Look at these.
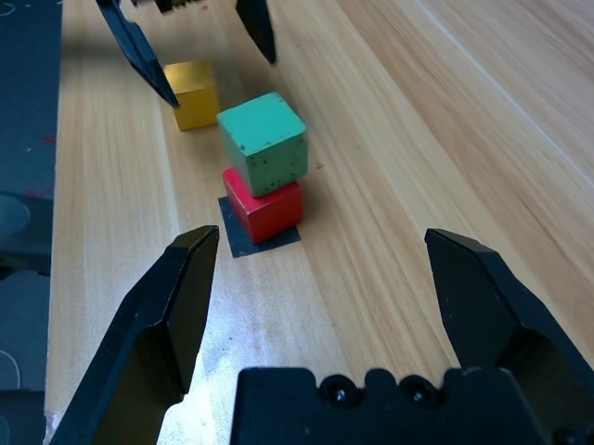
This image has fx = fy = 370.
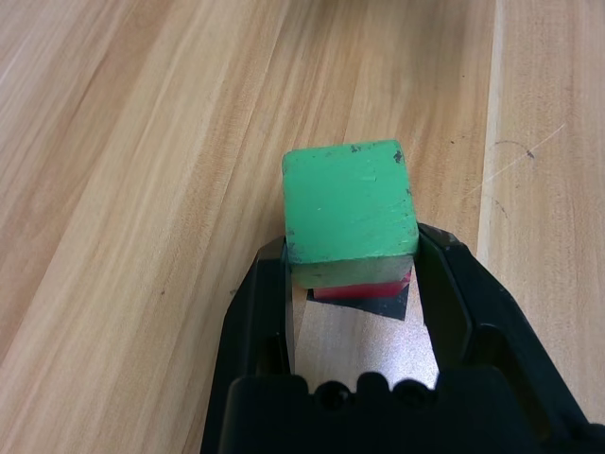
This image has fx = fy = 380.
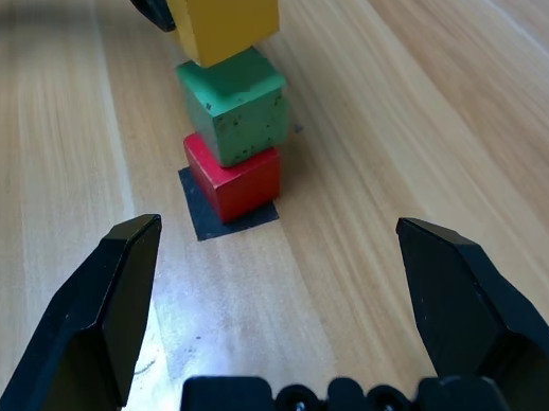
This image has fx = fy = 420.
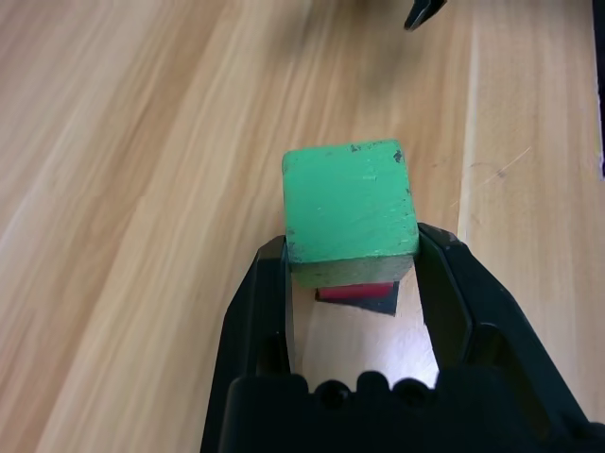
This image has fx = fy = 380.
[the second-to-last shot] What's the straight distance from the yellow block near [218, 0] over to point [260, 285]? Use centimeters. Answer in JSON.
{"value_cm": 13.8}
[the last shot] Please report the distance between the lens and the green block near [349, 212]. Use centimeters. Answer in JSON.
{"value_cm": 11.9}
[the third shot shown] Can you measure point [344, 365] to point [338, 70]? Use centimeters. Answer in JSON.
{"value_cm": 21.0}
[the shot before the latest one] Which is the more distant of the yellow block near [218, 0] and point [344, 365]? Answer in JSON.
{"value": "point [344, 365]"}
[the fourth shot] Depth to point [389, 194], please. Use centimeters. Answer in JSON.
{"value_cm": 12.0}
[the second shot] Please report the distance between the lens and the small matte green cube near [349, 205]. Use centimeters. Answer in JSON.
{"value_cm": 11.9}
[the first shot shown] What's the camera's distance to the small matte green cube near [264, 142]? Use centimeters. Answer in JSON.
{"value_cm": 20.4}
